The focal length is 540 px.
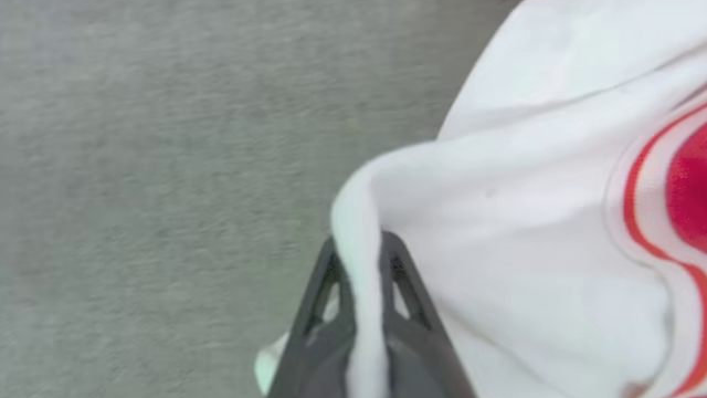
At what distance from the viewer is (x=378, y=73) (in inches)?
5.94

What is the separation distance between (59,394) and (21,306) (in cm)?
2.9

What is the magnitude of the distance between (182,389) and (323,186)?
0.074 metres

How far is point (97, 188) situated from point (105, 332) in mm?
43

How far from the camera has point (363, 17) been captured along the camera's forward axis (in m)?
0.150

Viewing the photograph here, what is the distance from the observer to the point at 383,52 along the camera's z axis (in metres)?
0.150

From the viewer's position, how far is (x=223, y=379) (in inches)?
6.47

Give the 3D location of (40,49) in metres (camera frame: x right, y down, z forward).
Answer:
(-0.096, -0.046, 0.164)

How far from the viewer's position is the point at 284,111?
0.508 feet

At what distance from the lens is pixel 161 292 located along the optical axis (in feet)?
0.536

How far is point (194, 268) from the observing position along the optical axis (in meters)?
0.162

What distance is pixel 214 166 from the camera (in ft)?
0.520

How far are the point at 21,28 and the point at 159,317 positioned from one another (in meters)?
0.098

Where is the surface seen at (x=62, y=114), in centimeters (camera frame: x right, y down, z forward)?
(-8.8, -2.6, 16.4)

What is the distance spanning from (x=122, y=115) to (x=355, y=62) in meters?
0.071

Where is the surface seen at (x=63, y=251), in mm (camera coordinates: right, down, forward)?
(-88, 16, 166)

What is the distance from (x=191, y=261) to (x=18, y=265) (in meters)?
0.056

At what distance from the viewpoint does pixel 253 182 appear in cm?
15.7
